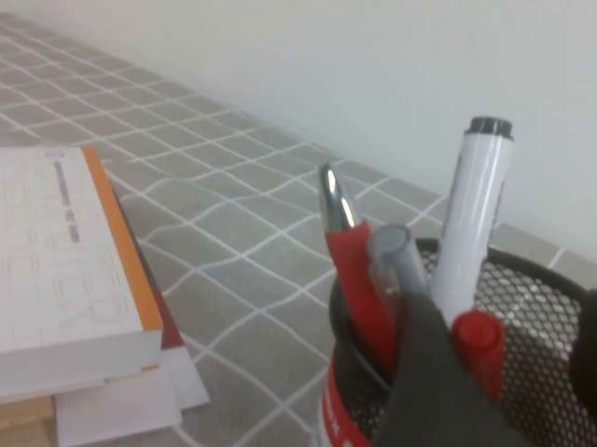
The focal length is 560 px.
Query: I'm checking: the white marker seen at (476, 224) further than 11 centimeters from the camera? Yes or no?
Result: Yes.
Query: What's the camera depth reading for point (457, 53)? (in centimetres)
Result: Point (457, 53) sits about 45.3 centimeters away.
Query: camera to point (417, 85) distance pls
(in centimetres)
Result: Somewhere near 48.3 centimeters.
